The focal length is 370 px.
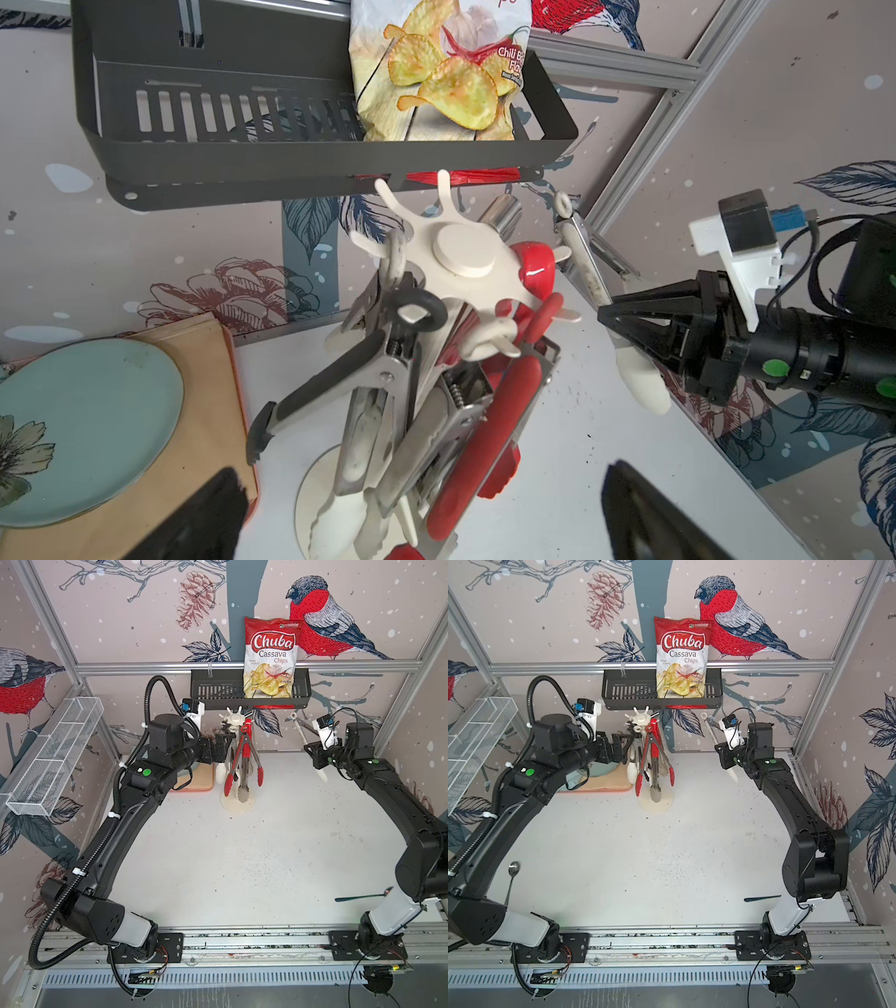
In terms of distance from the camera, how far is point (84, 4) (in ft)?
0.705

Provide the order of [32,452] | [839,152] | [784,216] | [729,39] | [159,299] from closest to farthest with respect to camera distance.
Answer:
[784,216], [32,452], [159,299], [839,152], [729,39]

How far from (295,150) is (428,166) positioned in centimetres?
11.2

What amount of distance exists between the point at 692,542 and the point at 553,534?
50.4 centimetres

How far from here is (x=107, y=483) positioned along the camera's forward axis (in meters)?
0.359

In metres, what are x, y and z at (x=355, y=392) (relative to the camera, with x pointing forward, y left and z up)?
(0.195, 0.051, -0.056)

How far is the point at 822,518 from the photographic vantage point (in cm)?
64.0

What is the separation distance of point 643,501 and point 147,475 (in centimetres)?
49.8

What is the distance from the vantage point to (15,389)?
0.375 m

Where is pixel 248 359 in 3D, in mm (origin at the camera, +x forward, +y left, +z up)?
(508, 289, -106)

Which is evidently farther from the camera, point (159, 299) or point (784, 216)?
point (159, 299)

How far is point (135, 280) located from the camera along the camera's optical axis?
425 mm

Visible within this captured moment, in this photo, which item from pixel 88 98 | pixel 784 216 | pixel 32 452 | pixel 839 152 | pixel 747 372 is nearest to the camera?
pixel 88 98

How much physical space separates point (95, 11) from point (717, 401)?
1.701 ft

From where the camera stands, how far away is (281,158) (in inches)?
9.26

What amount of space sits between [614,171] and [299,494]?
0.813 meters

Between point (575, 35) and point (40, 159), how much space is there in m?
0.623

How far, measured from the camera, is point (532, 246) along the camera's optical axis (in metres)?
0.171

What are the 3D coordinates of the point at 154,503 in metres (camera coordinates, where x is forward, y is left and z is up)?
(0.366, 0.310, -0.220)

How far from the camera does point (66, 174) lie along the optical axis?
1.056ft

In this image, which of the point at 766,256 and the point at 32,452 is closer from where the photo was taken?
the point at 766,256

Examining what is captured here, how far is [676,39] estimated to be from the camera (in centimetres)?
60.4

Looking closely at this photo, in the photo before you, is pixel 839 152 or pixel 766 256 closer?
pixel 766 256
